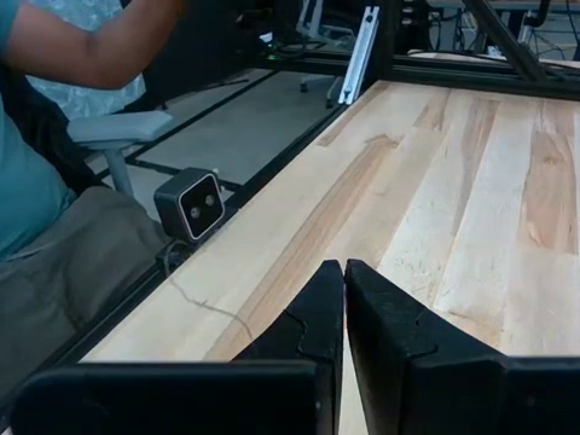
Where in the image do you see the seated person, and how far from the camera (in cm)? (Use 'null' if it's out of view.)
[0, 158], 55 centimeters
